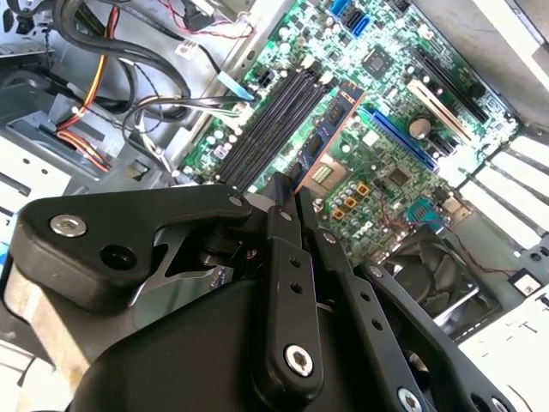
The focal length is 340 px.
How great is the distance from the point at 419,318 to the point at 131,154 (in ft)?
0.938

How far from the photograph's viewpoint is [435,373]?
0.286 ft

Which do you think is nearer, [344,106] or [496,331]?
[344,106]

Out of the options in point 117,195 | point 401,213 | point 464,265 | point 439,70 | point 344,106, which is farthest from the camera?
point 401,213

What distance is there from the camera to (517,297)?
0.776 ft

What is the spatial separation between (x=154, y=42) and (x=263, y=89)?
0.103 metres

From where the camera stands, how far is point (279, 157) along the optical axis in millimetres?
340

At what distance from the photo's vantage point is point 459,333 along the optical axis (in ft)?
0.831

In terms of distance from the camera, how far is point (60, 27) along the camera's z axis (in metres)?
0.197

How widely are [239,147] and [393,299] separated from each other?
249 millimetres

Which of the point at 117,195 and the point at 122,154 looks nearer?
the point at 117,195

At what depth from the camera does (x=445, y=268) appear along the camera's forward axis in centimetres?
27.6

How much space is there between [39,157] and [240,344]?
0.178m

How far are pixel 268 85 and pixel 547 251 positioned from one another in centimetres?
25.8

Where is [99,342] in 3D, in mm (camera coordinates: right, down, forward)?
(-32, 25, 62)

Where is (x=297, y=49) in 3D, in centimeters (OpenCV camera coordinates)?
(2.1, -13.5, 29.3)

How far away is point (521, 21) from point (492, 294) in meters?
0.191

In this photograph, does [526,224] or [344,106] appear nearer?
[344,106]

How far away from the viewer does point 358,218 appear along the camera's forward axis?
376 mm

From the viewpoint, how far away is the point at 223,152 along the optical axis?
0.330 metres

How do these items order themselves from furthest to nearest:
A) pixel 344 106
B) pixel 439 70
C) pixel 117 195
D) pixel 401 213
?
pixel 401 213 → pixel 439 70 → pixel 344 106 → pixel 117 195

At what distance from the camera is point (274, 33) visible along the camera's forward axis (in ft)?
0.941

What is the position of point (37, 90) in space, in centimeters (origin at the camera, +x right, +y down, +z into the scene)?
(-18.9, -9.2, 26.9)
